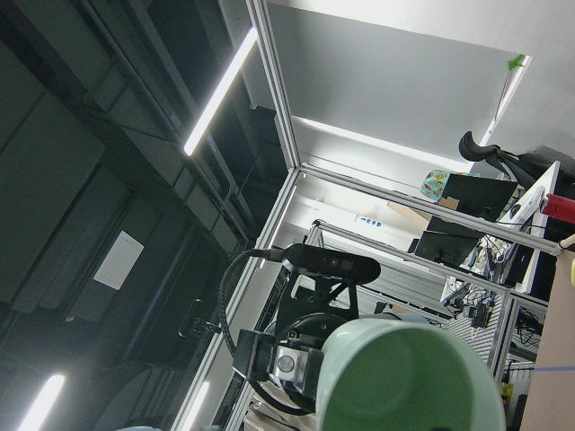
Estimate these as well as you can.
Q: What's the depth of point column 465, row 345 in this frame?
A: 0.17 m
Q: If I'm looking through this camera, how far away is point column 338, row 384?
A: 0.22 m
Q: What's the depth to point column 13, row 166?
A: 2.48 m
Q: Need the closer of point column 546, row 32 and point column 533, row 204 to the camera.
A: Point column 533, row 204
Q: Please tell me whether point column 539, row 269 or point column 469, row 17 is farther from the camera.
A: Point column 469, row 17
